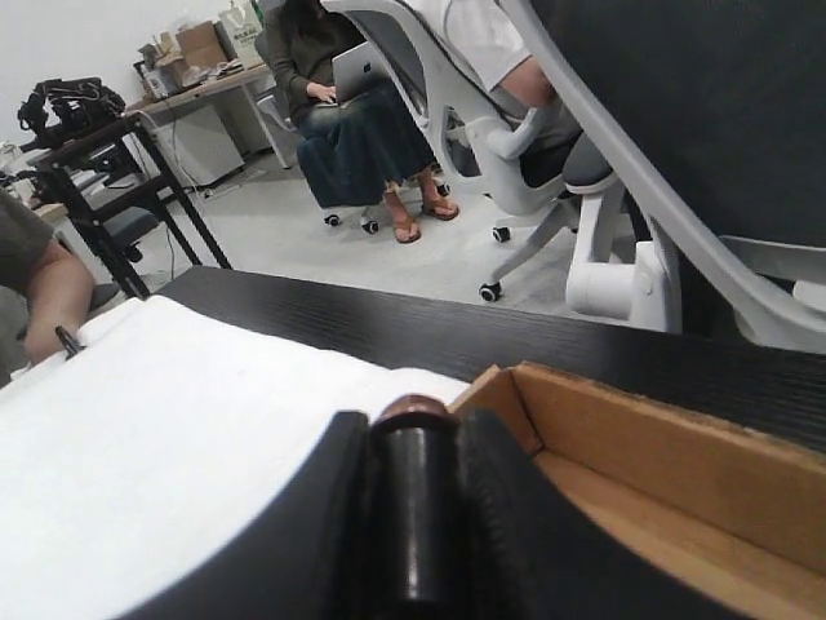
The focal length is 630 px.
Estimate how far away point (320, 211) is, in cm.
360.0
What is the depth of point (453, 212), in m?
2.774
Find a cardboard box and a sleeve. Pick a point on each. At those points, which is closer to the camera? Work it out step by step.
Cardboard box: at (199, 44), depth ≈ 498.2 cm
Sleeve: at (291, 80), depth ≈ 293.4 cm
Depths: 293.4 < 498.2
Closer: sleeve
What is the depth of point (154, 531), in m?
0.316
